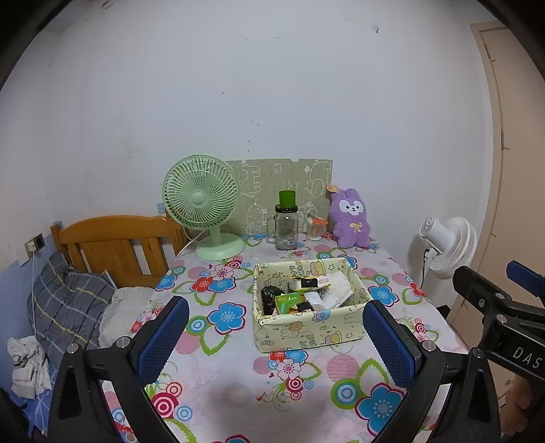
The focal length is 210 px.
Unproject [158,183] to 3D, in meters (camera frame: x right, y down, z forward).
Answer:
(-0.447, -0.212, 0.702)

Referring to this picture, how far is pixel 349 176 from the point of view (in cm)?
73.5

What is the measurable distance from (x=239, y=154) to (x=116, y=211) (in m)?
0.600

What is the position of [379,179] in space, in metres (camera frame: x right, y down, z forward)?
(0.420, -0.236, 0.740)

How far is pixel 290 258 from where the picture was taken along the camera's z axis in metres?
0.634

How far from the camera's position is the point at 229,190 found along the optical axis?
0.534 m

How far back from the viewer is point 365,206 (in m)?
0.713

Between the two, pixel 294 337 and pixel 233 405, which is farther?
pixel 294 337

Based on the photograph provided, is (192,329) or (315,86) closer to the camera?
(192,329)

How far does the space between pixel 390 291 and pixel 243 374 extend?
0.393 m

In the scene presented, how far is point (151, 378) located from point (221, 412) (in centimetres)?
25.9

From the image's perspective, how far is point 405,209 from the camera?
2.606 ft

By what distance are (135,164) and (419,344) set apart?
920 mm

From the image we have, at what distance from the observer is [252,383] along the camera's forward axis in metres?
0.274

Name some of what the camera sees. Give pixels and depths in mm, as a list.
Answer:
- fabric bin (307, 332): 307 mm

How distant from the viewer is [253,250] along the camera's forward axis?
27.05 inches

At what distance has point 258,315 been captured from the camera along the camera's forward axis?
29.1 centimetres

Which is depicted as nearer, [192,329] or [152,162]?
[192,329]
